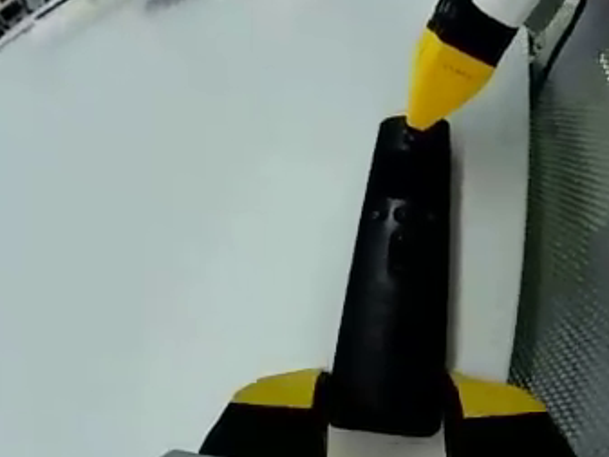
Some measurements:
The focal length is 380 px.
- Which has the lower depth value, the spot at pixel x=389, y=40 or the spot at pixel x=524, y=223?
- The spot at pixel x=524, y=223 is nearer.
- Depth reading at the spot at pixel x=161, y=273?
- It's roughly 17.5 centimetres from the lens.
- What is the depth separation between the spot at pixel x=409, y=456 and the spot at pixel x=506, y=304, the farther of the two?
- By about 2.2 centimetres.
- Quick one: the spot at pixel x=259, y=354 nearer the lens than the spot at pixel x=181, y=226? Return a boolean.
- true
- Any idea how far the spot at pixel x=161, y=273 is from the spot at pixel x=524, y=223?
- I'd say 17.1 centimetres.
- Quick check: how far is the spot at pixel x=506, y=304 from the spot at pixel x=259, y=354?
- Roughly 9.9 centimetres in a straight line.
